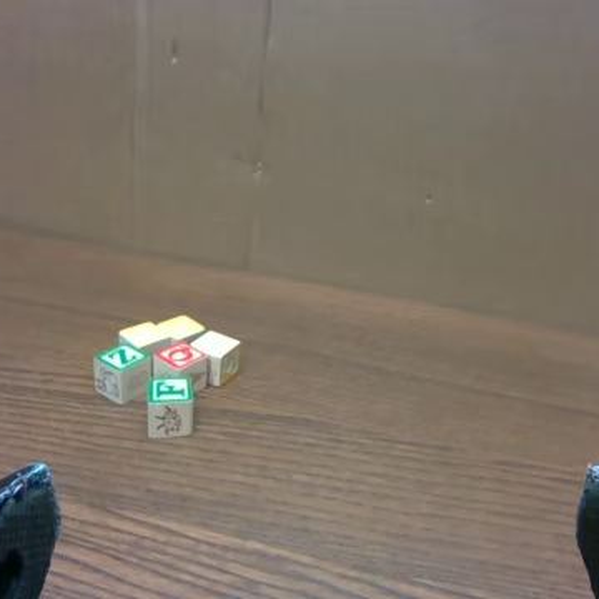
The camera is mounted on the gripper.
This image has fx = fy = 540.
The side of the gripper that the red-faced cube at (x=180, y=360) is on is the left.
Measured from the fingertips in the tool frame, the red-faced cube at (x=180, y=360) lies 0.103 m to the left, 0.142 m down and 0.279 m forward.
